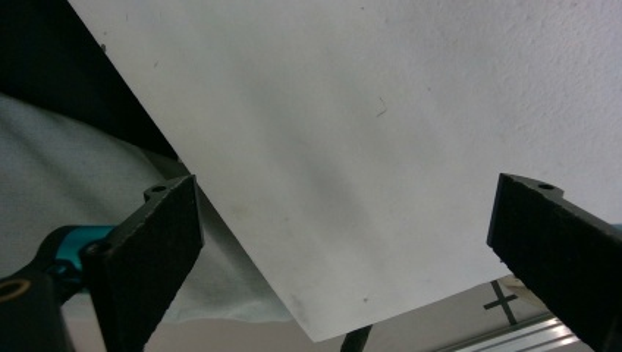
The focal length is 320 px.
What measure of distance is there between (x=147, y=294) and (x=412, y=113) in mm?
120

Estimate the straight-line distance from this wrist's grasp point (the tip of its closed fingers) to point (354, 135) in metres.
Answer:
0.044

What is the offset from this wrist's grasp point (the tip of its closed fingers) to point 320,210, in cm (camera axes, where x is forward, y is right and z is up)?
(4.6, -0.4, -0.8)

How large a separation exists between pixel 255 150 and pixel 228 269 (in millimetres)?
135

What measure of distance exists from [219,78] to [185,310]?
0.204m

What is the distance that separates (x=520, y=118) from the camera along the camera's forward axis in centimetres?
13.6

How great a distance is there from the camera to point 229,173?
0.516 feet

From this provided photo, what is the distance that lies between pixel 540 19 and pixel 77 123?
29.2cm

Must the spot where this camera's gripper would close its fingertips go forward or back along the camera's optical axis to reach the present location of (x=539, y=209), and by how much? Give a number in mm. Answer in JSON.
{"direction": "back", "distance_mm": 33}

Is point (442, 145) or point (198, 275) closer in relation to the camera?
point (442, 145)

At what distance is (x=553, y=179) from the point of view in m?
0.142

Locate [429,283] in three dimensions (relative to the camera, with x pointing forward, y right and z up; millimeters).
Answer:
(164, 62, -55)

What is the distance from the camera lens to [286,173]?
154 mm

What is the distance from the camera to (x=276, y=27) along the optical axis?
13.6cm

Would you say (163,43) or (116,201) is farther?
(116,201)

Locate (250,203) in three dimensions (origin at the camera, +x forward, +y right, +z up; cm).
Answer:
(16.1, -3.0, -1.3)

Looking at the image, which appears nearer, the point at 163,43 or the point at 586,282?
the point at 586,282

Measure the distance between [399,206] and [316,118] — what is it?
0.058 meters

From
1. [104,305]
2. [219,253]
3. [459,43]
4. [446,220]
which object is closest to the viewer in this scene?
[104,305]

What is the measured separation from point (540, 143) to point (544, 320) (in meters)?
0.778

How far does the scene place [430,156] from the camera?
14.5 centimetres

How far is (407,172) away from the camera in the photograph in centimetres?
14.8

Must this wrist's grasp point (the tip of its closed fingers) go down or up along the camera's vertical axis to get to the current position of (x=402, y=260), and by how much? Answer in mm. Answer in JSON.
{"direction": "down", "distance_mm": 34}

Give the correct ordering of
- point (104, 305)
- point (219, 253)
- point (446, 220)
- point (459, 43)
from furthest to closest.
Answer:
point (219, 253)
point (446, 220)
point (459, 43)
point (104, 305)

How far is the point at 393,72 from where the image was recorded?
0.136m

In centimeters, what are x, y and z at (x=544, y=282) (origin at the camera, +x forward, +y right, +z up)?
(7.8, 5.8, -2.6)

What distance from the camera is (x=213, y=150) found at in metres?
0.155
